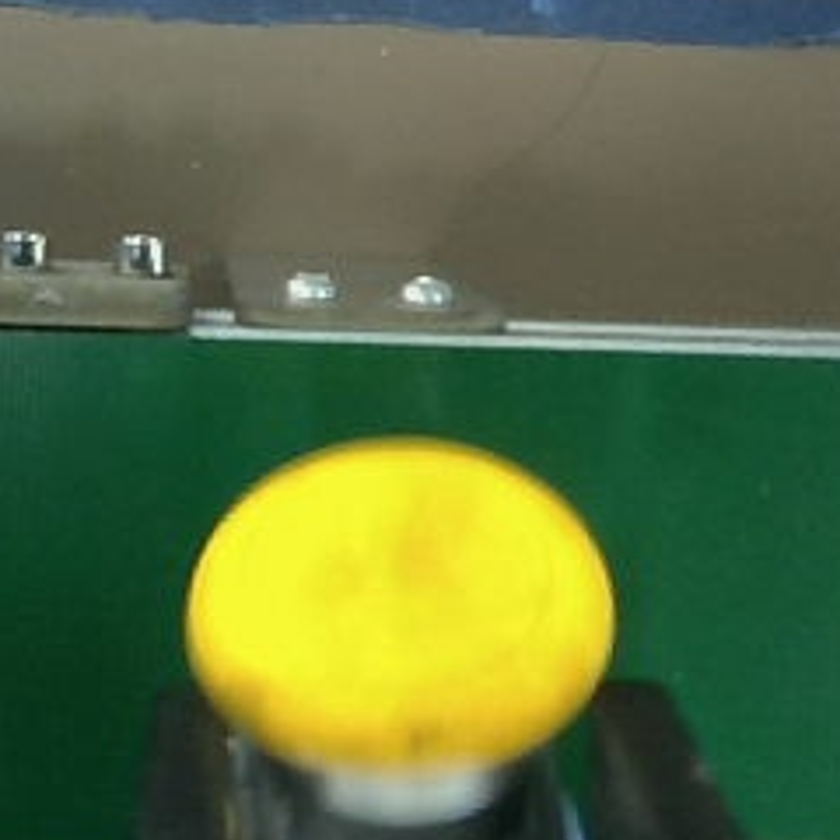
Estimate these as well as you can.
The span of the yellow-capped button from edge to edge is 4.1 cm.
